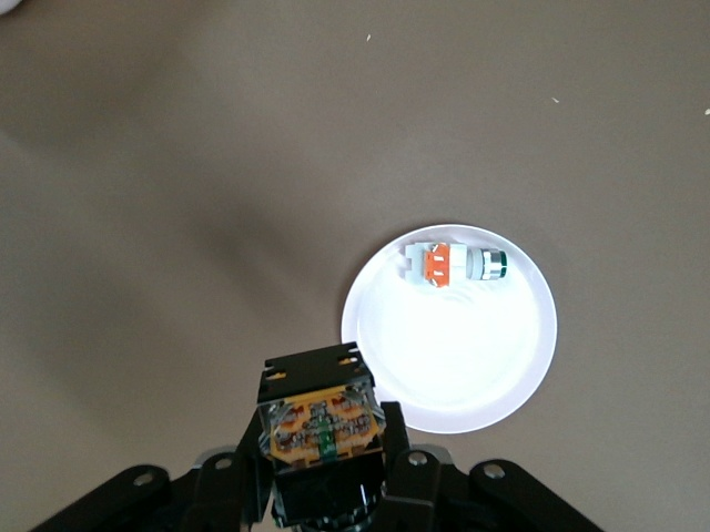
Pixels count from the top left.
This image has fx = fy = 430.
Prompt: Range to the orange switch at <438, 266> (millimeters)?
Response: In camera coordinates, the orange switch at <438, 266> has a depth of 351 mm.

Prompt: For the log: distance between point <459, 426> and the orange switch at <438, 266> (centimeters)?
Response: The Euclidean distance from point <459, 426> to the orange switch at <438, 266> measures 14.9 cm.

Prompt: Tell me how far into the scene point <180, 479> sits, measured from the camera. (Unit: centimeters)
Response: The distance from the camera to point <180, 479> is 11.6 cm.

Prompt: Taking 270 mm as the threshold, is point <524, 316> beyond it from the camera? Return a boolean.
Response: true

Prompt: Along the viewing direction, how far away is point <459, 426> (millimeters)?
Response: The estimated depth of point <459, 426> from the camera is 384 mm.

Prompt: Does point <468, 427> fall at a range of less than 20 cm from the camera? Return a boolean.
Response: false

